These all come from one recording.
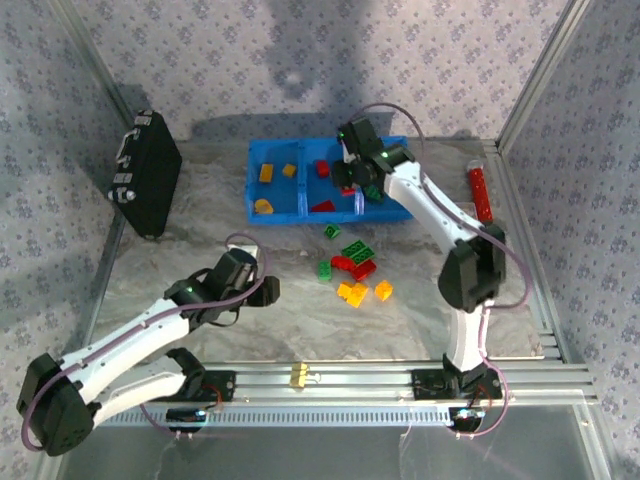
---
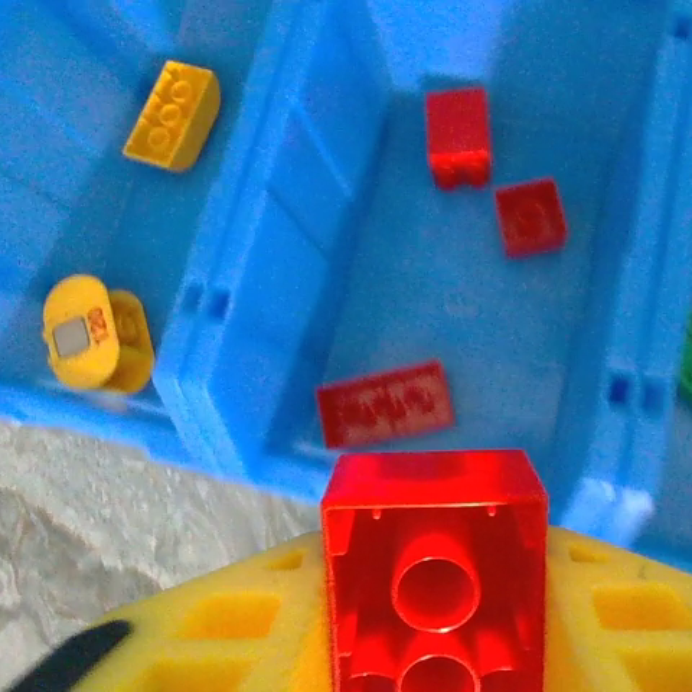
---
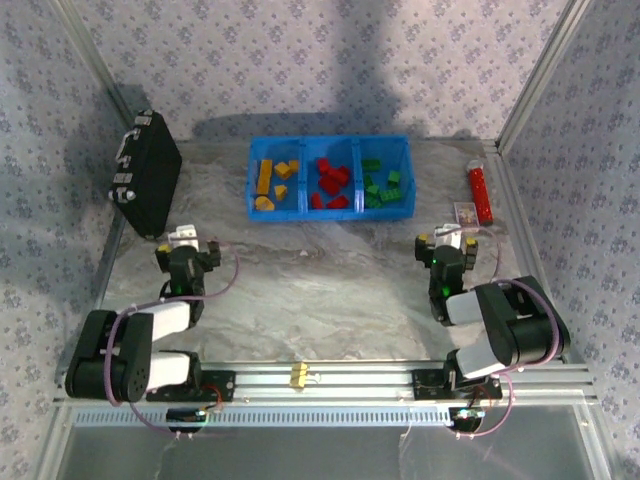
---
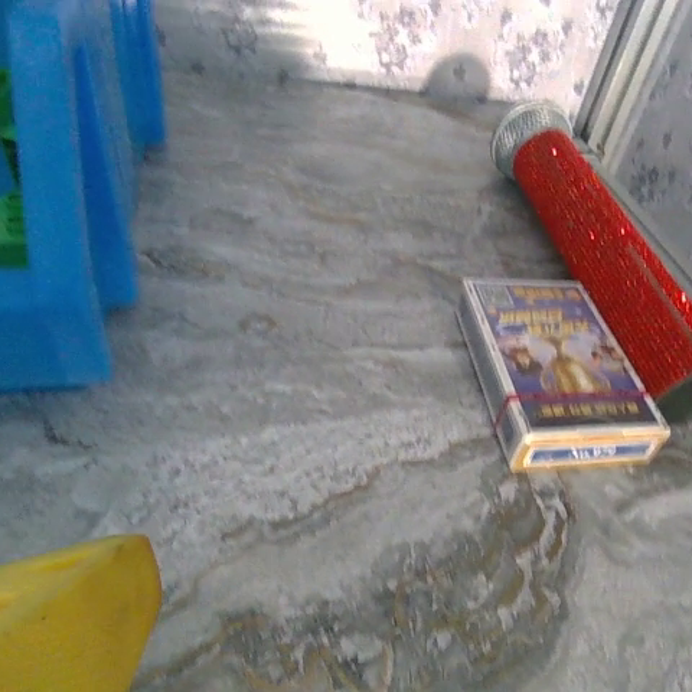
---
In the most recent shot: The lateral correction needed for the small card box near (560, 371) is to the right.
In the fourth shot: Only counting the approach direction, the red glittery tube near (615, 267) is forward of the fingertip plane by 0.18 meters.
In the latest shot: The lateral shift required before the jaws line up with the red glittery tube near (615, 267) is 0.08 meters right.
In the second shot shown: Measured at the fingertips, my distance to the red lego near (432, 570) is 0.02 meters.
